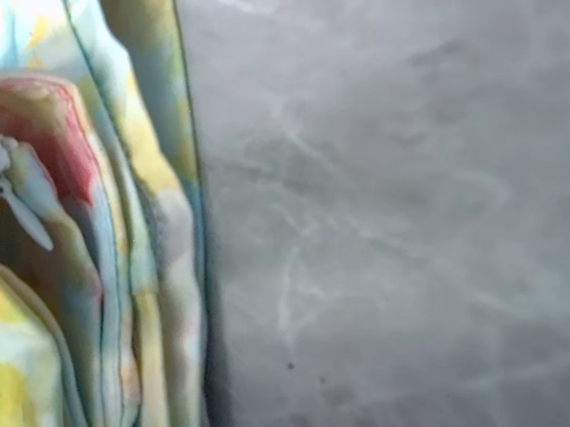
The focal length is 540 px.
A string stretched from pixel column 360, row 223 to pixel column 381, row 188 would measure 6 millimetres.
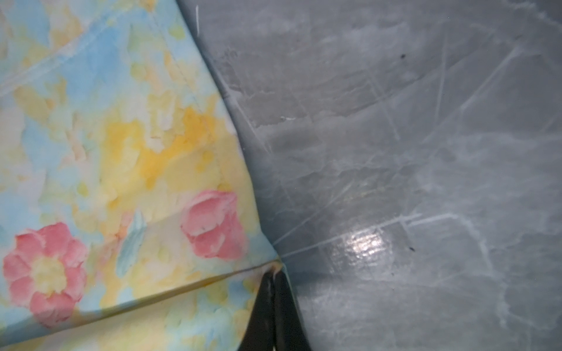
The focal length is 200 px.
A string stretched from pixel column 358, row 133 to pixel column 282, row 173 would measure 38 millimetres.
